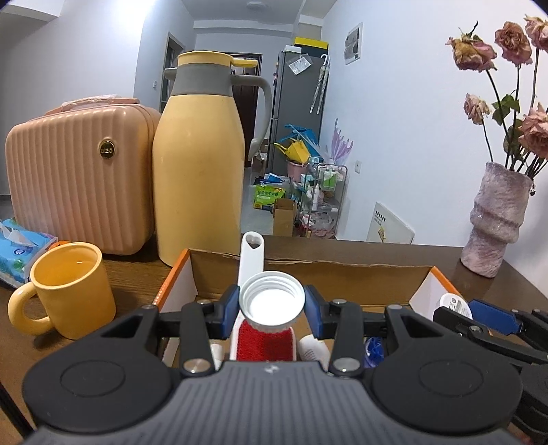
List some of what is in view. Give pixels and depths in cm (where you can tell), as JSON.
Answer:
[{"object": "yellow thermos jug", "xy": [199, 161], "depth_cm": 31.3}, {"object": "peach ribbed case", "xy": [79, 178], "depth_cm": 29.1}, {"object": "open cardboard box", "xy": [343, 274], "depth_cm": 30.6}, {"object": "blue tissue pack", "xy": [17, 250]}, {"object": "white tube", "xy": [313, 347], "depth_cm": 22.6}, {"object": "yellow mug", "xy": [69, 291], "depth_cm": 18.7}]

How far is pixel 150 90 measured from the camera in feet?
7.943

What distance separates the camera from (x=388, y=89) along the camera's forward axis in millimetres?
1259

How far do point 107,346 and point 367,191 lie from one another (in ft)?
5.510

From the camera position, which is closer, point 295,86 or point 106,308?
point 106,308

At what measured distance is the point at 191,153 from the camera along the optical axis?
307mm

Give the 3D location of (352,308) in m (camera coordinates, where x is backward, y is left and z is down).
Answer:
(-0.097, -0.032, 0.033)

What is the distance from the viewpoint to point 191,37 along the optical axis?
3.326 metres

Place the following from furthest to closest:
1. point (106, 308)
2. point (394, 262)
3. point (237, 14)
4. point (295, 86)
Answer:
point (237, 14)
point (295, 86)
point (394, 262)
point (106, 308)

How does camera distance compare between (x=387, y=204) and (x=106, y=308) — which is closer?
(x=106, y=308)

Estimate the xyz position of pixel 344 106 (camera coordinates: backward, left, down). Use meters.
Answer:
(-2.007, -0.626, -1.075)

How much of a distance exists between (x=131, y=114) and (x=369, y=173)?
1.526 metres

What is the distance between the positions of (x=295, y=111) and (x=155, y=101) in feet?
5.634

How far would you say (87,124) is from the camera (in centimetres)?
26.3

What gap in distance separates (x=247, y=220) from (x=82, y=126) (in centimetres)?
225.5

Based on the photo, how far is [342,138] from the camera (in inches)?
80.63

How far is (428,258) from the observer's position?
0.478 meters

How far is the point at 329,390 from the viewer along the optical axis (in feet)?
0.163
